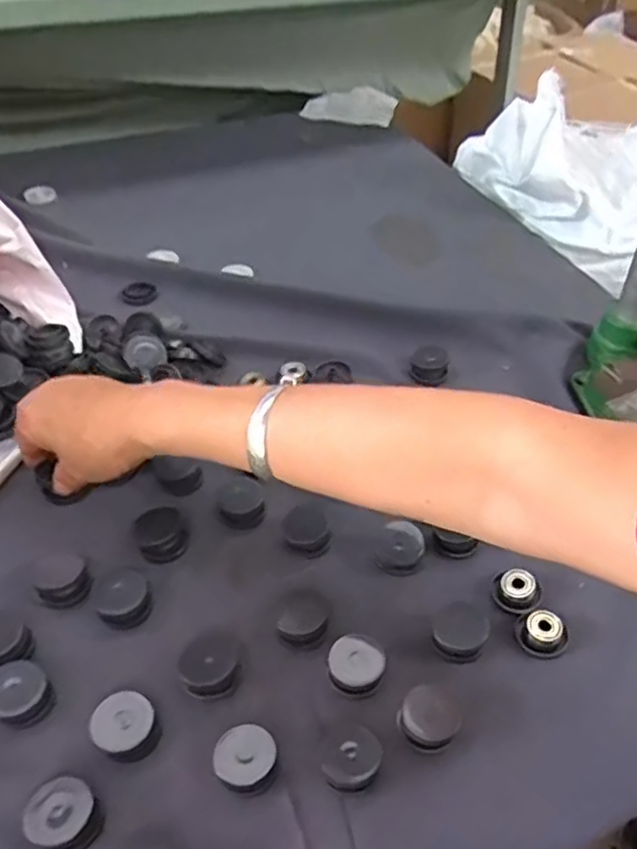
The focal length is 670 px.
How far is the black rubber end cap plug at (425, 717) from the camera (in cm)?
38.2
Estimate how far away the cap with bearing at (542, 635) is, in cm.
41.8
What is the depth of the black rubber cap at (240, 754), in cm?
36.0
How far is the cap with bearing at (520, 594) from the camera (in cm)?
43.7
